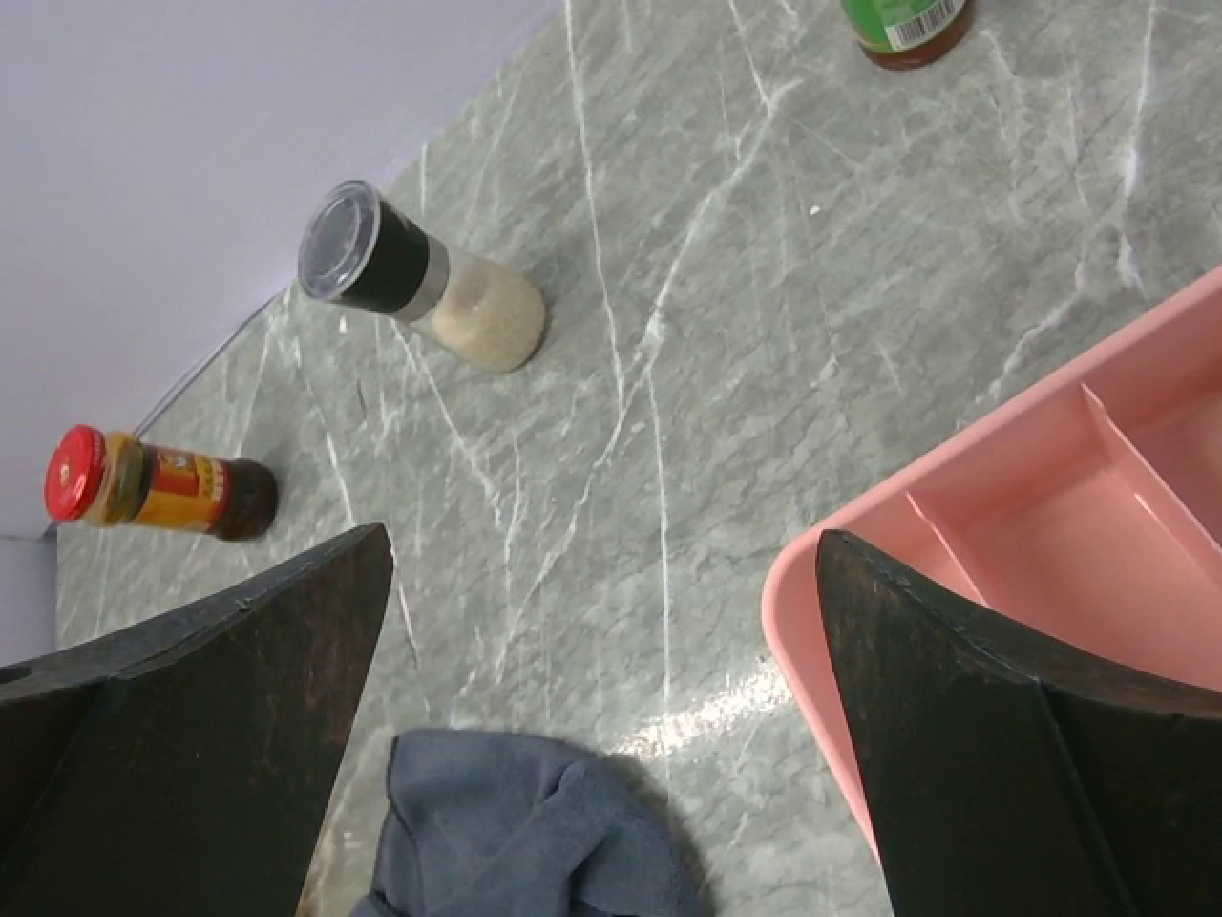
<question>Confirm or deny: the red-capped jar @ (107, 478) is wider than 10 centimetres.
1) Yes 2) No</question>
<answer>2</answer>
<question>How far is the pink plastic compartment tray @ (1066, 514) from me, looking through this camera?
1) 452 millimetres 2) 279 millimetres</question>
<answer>2</answer>
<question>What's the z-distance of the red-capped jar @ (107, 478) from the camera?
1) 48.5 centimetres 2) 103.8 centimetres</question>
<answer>1</answer>
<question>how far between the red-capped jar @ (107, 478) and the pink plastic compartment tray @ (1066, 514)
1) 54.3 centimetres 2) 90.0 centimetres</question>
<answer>1</answer>
